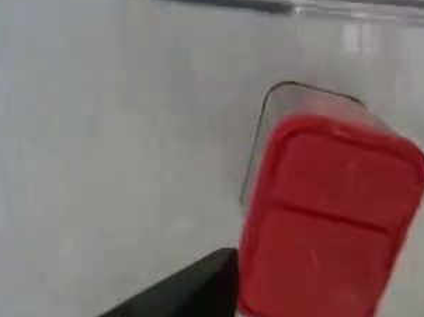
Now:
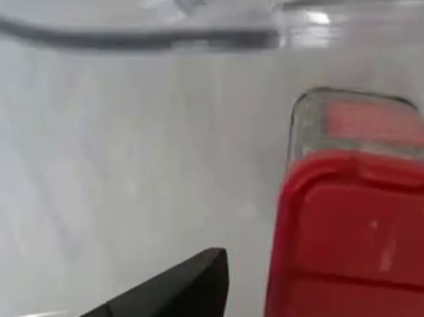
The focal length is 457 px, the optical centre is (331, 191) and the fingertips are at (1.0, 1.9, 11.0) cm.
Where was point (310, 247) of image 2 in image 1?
[287, 183]
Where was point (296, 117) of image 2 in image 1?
[270, 101]
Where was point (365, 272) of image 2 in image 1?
[325, 207]
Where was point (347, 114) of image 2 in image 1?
[314, 98]
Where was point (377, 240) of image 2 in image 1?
[335, 181]
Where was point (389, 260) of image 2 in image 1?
[344, 199]
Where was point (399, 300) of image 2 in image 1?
[348, 231]
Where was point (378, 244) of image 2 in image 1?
[338, 186]
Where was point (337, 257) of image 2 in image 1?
[306, 193]
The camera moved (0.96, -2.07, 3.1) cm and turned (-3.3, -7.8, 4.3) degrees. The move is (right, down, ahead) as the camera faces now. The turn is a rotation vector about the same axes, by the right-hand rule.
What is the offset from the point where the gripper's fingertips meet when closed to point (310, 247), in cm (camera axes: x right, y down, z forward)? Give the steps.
In image 1: (287, 183)
Lens distortion: small
With the camera's turn undone = (287, 183) rotated by (3.3, 7.8, -4.3) degrees = (348, 158)
Parallax in y = 158 − 247 = -89 px
Pixels from centre = 158 − 191 = -33 px
Depth = (focal length × move down − pixels from centre × move ahead) / parallax = (457 × (-2.07) − (-33) × 3.1) / (-89) = (-945.99 − (-102.3)) / (-89) = -843.69 / (-89) = 9.5 cm
Right of the camera = (x − centre x) × depth / focal length = (310 − 331) × 9.5 / 457 = -0.4 cm
Down from the camera = (y − centre y) × depth / focal length = (247 − 191) × 9.5 / 457 = 1.2 cm
From the fingertips = (right, down, depth) − fingertips = (-0.4, 1.2, 9.5) − (1.0, 1.9, 11.0) = (-1.4, -0.7, -1.5) cm
Between the fingers? maybe
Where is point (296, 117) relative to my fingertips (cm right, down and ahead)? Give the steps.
In image 1: (270, 101)
Lens distortion: small
With the camera's turn undone = (270, 101) rotated by (3.3, 7.8, -4.3) degrees = (325, 77)
Parallax in y = 77 − 117 = -40 px
Pixels from centre = 77 − 191 = -114 px
Depth = (focal length × move down − pixels from centre × move ahead) / parallax = (457 × (-2.07) − (-114) × 3.1) / (-40) = (-945.99 − (-353.4)) / (-40) = -592.59 / (-40) = 14.8 cm
Right of the camera = (x − centre x) × depth / focal length = (296 − 331) × 14.8 / 457 = -1.1 cm
Down from the camera = (y − centre y) × depth / focal length = (117 − 191) × 14.8 / 457 = -2.4 cm
From the fingertips = (right, down, depth) − fingertips = (-1.1, -2.4, 14.8) − (1.0, 1.9, 11.0) = (-2.1, -4.3, 3.8) cm
Between the fingers? no
